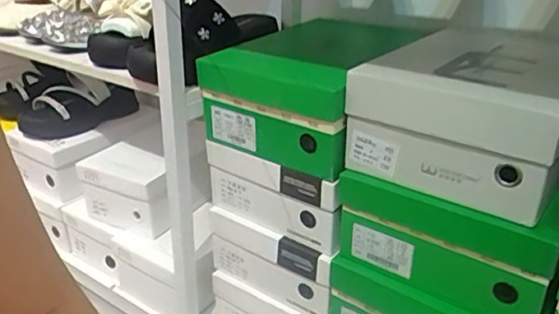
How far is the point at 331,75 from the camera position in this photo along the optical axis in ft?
1.958

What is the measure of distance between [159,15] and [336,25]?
296 millimetres

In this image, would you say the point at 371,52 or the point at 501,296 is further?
the point at 371,52

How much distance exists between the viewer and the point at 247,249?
0.776 m

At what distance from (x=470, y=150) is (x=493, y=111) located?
1.93 inches

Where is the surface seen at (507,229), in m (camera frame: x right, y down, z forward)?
(0.232, 0.074, 0.538)

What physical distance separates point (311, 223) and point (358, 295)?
0.108 metres

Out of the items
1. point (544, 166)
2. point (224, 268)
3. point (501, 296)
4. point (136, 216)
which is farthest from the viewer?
point (136, 216)

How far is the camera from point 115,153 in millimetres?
952

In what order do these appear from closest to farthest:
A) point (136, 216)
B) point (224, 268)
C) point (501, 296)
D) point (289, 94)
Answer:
point (501, 296) → point (289, 94) → point (224, 268) → point (136, 216)

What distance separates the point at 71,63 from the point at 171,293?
40.4 cm

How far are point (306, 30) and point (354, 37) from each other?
0.119m

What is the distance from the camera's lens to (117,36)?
794mm

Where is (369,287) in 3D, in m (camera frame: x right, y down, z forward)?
(0.111, 0.160, 0.651)

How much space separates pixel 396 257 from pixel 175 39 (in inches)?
14.85

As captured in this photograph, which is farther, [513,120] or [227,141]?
[227,141]

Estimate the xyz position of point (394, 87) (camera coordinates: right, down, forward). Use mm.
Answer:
(122, -73, 559)

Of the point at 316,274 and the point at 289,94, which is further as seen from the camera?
the point at 316,274

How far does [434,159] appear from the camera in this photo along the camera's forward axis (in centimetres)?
56.2

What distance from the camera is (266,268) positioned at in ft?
2.492

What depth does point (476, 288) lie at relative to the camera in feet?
1.888

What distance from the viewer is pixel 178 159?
728 mm

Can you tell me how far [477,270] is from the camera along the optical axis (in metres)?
0.566
